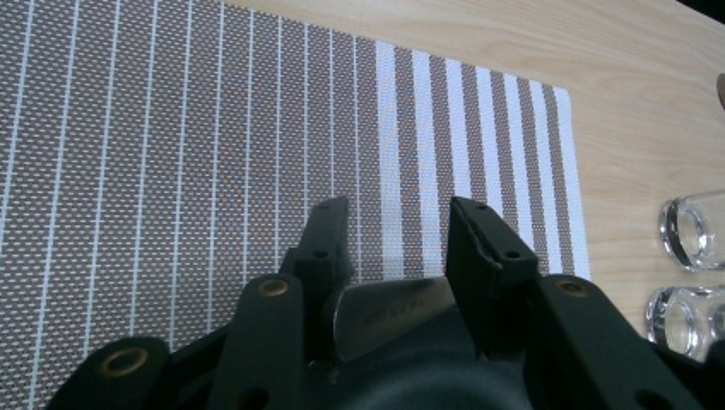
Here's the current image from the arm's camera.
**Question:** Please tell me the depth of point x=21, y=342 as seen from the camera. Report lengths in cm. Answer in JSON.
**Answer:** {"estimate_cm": 11.9}

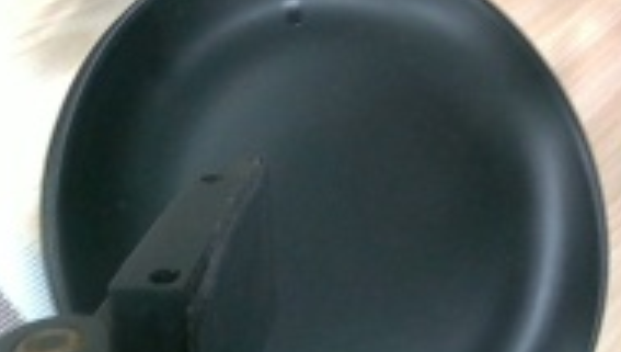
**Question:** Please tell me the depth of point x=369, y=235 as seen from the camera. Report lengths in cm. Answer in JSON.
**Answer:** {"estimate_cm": 27.1}

